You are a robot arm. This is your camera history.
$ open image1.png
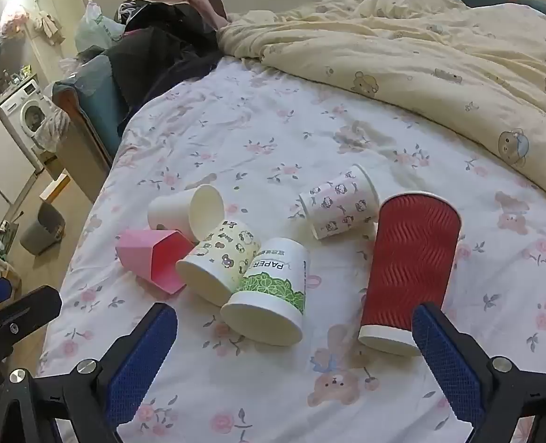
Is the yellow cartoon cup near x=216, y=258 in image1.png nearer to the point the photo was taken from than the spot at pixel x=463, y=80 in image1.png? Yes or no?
yes

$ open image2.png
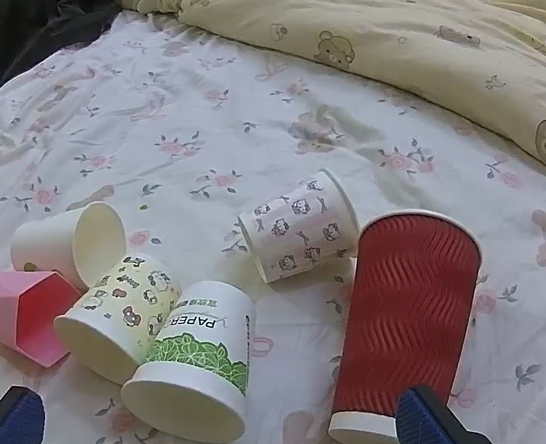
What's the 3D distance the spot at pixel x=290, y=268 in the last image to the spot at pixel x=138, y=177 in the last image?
215 millimetres

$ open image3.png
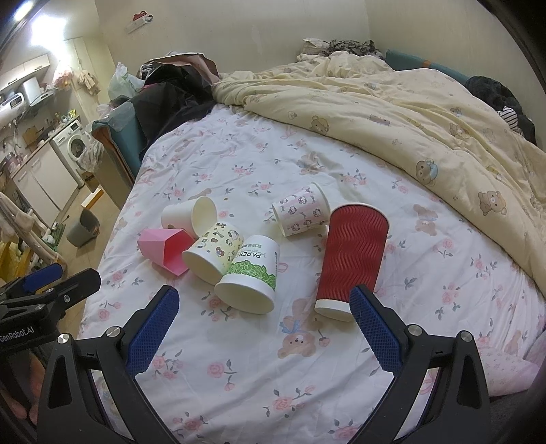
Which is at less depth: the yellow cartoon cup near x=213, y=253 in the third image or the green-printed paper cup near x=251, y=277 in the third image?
the green-printed paper cup

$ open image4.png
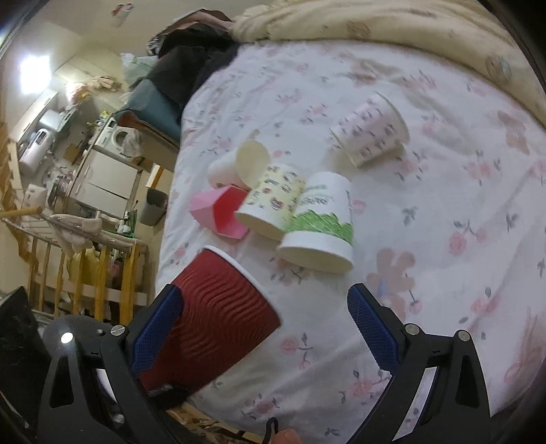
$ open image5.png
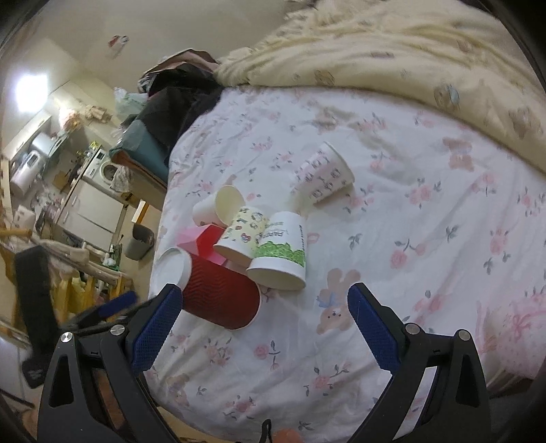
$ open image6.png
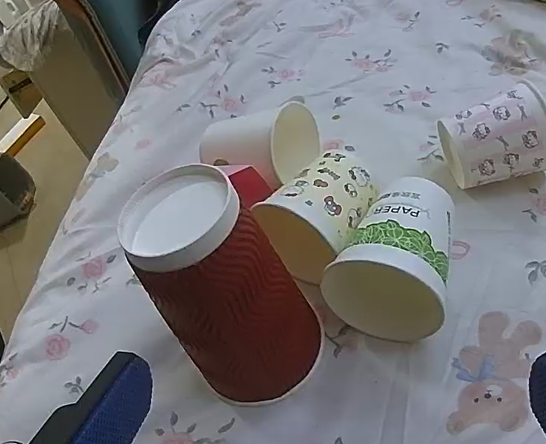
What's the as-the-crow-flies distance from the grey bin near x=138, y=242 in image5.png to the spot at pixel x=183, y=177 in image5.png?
1140 millimetres

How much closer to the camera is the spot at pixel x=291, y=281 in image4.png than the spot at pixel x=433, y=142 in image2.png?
170 millimetres

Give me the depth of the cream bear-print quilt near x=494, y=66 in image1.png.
393 millimetres

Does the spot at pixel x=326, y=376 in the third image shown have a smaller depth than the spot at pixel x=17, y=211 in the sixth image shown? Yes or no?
yes

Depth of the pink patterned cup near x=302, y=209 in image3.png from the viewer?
285 millimetres

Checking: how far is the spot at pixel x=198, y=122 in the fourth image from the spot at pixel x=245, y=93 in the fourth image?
150 millimetres

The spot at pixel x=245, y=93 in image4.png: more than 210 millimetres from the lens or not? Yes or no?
yes

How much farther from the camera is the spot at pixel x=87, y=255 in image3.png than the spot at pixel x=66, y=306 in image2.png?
777 millimetres

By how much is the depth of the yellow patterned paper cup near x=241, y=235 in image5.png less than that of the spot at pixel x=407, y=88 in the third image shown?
254 millimetres

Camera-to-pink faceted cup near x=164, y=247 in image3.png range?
264 millimetres

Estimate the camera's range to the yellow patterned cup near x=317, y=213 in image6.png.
273 millimetres

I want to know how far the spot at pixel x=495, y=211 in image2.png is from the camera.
336 millimetres

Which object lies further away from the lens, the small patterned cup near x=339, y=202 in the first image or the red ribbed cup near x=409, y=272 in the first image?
the small patterned cup

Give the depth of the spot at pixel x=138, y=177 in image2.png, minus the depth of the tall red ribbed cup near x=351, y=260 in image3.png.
212 millimetres

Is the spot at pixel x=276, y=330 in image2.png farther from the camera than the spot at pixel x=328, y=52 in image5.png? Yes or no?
no

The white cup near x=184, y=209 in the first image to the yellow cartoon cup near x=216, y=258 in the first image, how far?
83 millimetres

